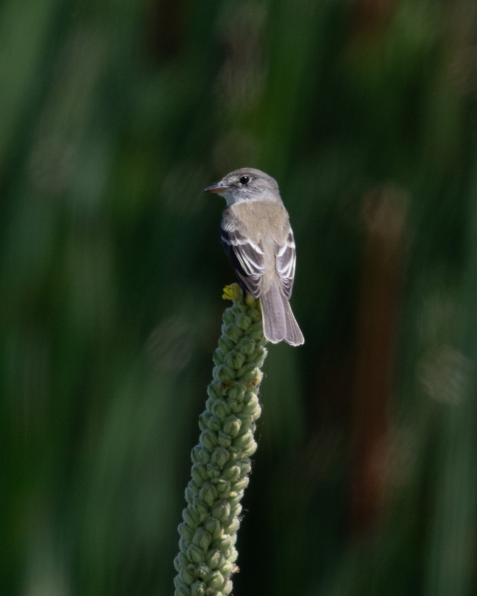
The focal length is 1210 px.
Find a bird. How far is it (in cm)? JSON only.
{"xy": [260, 247], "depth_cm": 85.3}
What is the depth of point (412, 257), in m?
0.746
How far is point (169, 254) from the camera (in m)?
0.766
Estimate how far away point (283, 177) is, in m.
0.753
